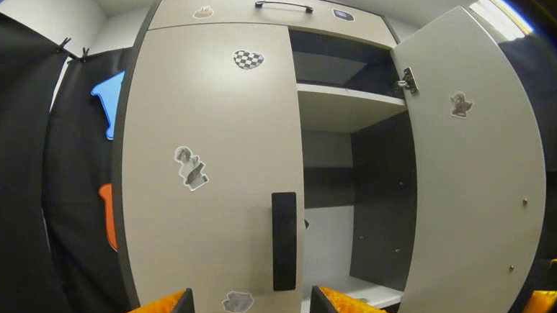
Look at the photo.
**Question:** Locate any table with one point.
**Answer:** The camera can't see the table from here.

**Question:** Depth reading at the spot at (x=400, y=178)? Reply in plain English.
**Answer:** From where the picture was taken, the spot at (x=400, y=178) is about 43.1 cm away.

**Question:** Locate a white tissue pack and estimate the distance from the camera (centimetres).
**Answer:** This image doesn't seem to have a white tissue pack in it.

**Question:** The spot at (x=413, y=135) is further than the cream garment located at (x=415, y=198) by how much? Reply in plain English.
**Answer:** I don't see a cream garment.

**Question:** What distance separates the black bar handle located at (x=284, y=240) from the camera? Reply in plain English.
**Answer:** The black bar handle located at (x=284, y=240) lies at roughly 25.8 cm from the camera.

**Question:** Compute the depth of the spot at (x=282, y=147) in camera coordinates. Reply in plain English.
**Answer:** By my estimate, the spot at (x=282, y=147) is 30.9 cm from the camera.

